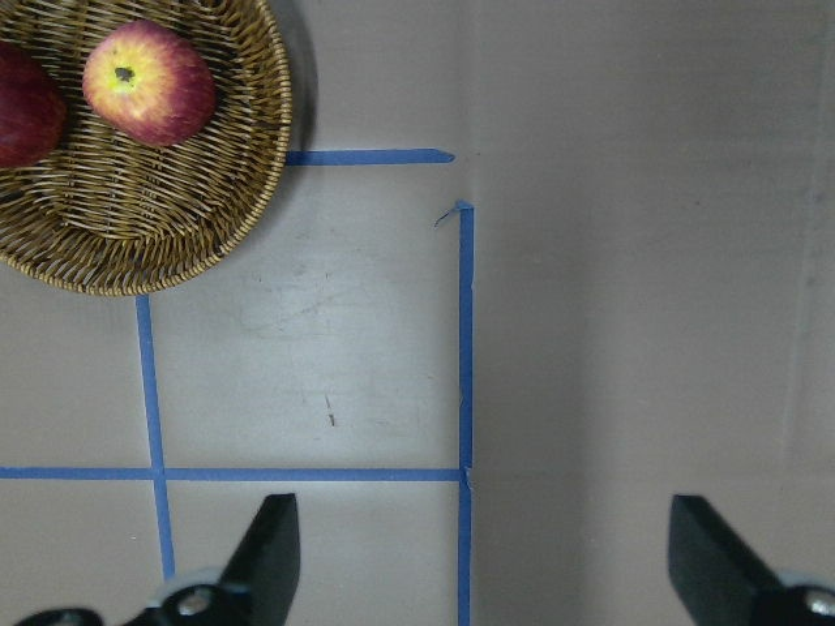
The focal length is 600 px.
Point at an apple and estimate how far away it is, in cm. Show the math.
Location: (149, 84)
Edge pixels: (121, 129), (182, 38)
Apparent size = √((182 - 121)² + (129 - 38)²) = 110 px
Actual size ≈ 6.5 cm
Depth = focal length × actual size / apparent size = 600 × 6.5 / 110 = 35.5 cm
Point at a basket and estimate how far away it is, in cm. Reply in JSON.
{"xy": [114, 215], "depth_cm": 42.2}
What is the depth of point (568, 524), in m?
0.46
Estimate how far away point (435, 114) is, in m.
0.41
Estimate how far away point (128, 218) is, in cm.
42.2
